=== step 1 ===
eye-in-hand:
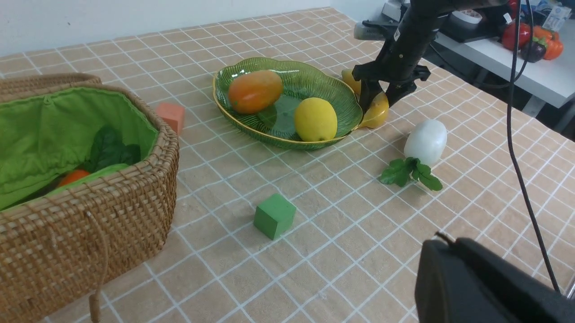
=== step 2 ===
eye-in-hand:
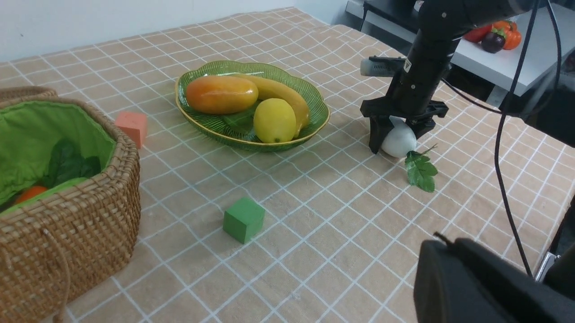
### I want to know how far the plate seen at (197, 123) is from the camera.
56.0 cm

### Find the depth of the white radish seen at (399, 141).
60.7 cm

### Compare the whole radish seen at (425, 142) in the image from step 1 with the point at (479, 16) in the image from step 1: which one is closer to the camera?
the whole radish seen at (425, 142) in the image from step 1

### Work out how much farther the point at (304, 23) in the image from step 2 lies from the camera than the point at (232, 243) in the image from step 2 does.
55.2 cm

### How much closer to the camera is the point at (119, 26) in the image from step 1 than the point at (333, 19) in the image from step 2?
46.8 cm

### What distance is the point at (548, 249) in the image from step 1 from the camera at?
54.0 cm

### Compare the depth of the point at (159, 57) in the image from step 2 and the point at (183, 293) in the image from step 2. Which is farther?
the point at (159, 57) in the image from step 2

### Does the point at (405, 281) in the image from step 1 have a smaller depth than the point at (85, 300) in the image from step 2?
no

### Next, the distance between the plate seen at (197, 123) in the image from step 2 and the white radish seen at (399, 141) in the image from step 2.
29.6 cm

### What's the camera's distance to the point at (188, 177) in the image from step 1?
50.6 cm

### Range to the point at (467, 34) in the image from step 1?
106.7 cm

